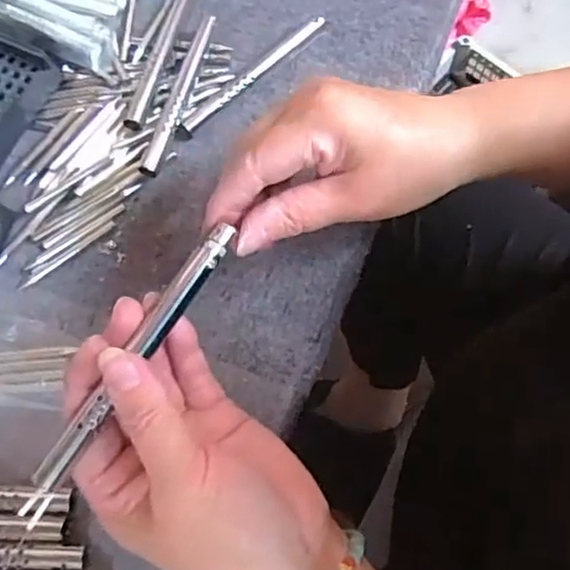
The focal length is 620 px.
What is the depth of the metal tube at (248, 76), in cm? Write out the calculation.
Edges: (180, 134), (322, 18)
Actual size ≈ 11.2 cm
Size in pixels = √((322 - 180)² + (134 - 18)²) = 183 px
Distance from the camera = focal length · actual size / size in pixels = 620 · 11.2 / 183 = 37.9 cm
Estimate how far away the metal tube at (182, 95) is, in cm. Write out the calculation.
Edges: (213, 16), (146, 174)
Actual size ≈ 10.2 cm
Size in pixels = √((213 - 146)² + (174 - 16)²) = 172 px
Distance from the camera = focal length · actual size / size in pixels = 620 · 10.2 / 172 = 36.8 cm
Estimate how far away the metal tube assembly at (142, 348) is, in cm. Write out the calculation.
Edges: (227, 224), (22, 515)
Actual size ≈ 14.2 cm
Size in pixels = √((227 - 22)² + (515 - 224)²) = 356 px
Distance from the camera = focal length · actual size / size in pixels = 620 · 14.2 / 356 = 24.7 cm
